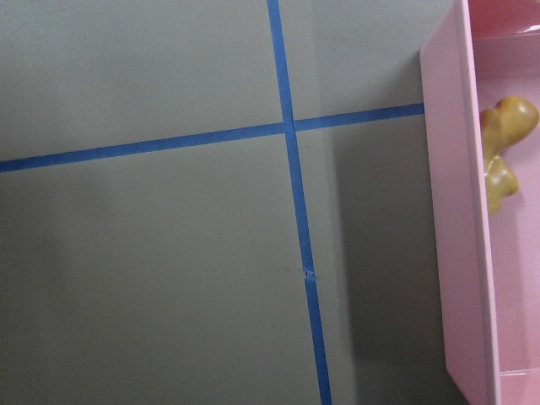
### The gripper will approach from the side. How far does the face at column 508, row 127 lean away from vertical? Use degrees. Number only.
85

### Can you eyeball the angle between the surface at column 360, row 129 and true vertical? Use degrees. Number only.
90

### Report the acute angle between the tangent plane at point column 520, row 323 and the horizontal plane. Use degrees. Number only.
1

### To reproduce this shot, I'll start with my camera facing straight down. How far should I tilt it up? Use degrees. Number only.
2

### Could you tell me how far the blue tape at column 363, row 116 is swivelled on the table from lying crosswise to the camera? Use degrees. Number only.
8

